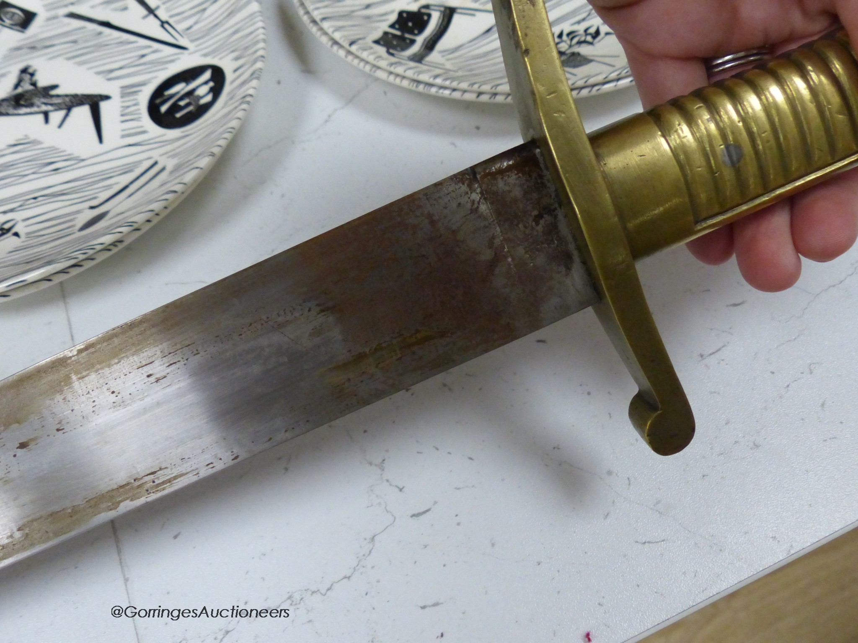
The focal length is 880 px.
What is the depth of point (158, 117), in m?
0.279
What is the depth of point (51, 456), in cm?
20.7
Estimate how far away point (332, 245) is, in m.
0.195
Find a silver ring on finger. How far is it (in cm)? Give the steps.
Location: (737, 60)
Opposite edges: (706, 68), (771, 51)
Span in the image = √((771 − 706)² + (68 − 51)²) = 67 px
Physical span ≈ 1.9 cm
Depth = focal length × physical span ÷ span in the image = 880 × 1.9 ÷ 67 = 25.0 cm
